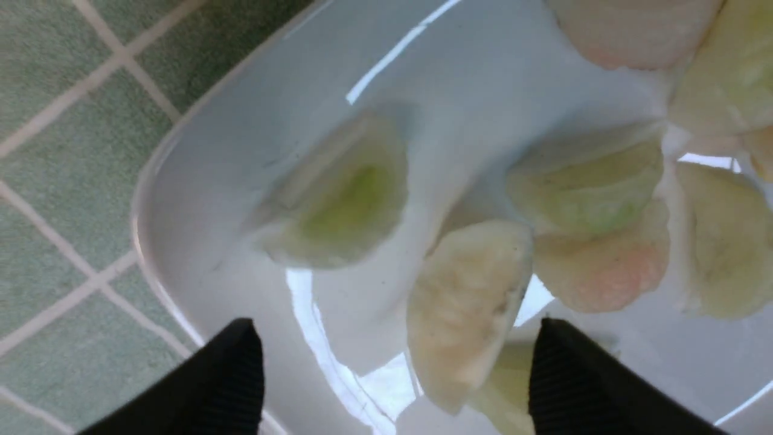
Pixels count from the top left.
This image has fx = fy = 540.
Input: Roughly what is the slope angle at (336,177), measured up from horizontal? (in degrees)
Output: 3
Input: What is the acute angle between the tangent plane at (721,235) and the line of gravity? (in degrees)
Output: 66
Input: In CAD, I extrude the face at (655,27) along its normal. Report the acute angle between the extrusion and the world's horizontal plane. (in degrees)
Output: 74
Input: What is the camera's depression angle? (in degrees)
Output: 66
